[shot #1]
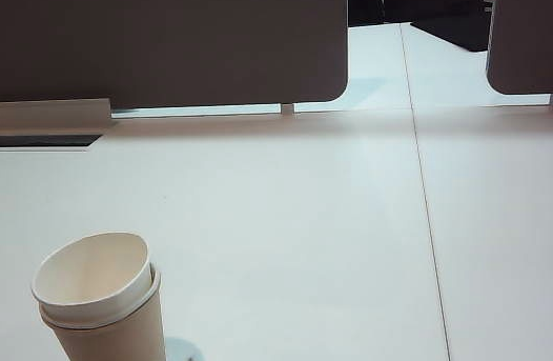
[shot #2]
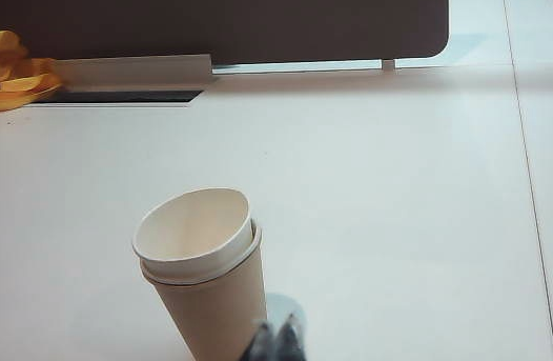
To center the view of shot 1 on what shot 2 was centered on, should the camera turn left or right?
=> left
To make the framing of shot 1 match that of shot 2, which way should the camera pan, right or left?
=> left
